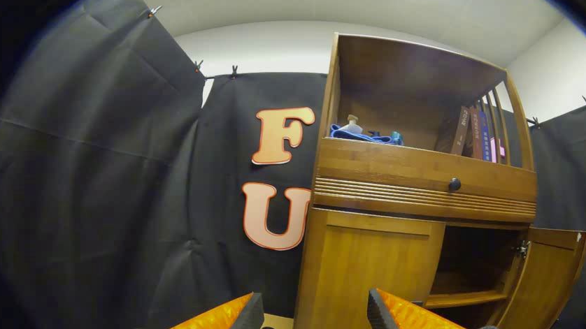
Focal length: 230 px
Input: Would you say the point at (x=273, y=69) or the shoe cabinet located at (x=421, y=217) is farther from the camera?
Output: The point at (x=273, y=69).
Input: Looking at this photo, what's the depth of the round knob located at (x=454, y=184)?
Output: Approximately 35.5 cm.
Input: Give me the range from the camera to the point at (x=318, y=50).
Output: Approximately 126.1 cm.
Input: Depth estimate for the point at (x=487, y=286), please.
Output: Approximately 36.3 cm.
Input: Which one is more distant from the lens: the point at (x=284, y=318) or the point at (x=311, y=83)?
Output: The point at (x=311, y=83).
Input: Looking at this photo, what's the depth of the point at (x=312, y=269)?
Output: Approximately 39.6 cm.
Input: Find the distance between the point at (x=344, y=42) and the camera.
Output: Approximately 62.5 cm.
